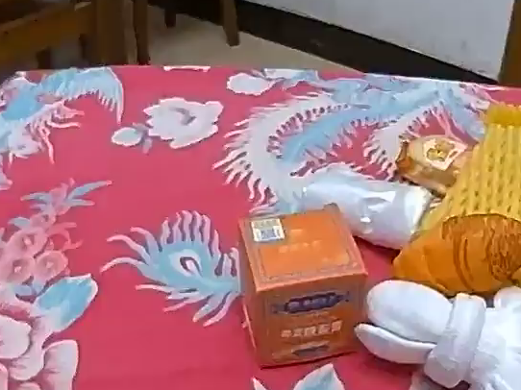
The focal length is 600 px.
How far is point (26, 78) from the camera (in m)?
0.460
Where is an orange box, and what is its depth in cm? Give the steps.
Location: (302, 266)
Edges: (294, 213), (316, 358)
Apparent size = √((316 − 294)² + (358 − 213)²) = 147 px
Physical size ≈ 6.2 cm
Distance = focal length × physical size / apparent size = 600 × 6.2 / 147 = 25.3 cm
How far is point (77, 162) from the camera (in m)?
0.370
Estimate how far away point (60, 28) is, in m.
1.082
